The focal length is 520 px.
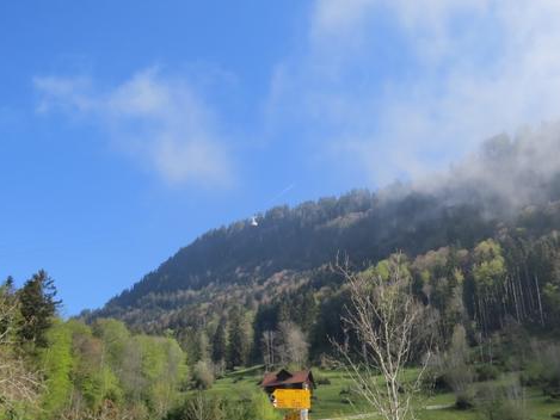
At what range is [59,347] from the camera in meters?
56.3

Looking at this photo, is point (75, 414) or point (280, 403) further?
point (75, 414)

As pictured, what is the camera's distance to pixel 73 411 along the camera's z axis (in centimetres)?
4862

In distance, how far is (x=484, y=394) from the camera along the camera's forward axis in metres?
62.9

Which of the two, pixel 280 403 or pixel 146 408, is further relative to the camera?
pixel 146 408

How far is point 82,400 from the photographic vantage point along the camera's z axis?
59.0 meters

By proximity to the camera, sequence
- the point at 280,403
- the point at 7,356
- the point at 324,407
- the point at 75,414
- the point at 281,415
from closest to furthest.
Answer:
1. the point at 280,403
2. the point at 7,356
3. the point at 75,414
4. the point at 281,415
5. the point at 324,407

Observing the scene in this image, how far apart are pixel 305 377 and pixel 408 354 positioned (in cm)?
6864

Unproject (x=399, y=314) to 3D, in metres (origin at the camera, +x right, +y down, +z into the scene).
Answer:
(3.81, 3.33, 16.19)

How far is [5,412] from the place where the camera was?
3686 centimetres

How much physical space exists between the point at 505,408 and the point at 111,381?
48.3 m

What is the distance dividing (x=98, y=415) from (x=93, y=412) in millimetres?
5225

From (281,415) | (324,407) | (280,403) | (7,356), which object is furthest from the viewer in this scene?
(324,407)

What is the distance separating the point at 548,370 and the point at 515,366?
260 inches

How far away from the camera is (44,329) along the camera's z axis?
5322 centimetres

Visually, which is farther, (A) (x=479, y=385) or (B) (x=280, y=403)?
(A) (x=479, y=385)

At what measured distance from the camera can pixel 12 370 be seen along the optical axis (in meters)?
26.6

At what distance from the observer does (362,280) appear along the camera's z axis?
13.9 meters

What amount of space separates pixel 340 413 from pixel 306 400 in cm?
4949

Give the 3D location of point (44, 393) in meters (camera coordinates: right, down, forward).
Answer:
(-21.73, 17.02, 48.29)

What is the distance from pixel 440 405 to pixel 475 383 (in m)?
9.30

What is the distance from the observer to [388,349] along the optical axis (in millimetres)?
12285

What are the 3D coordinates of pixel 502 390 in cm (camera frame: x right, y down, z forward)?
(2746, 2238, 6201)
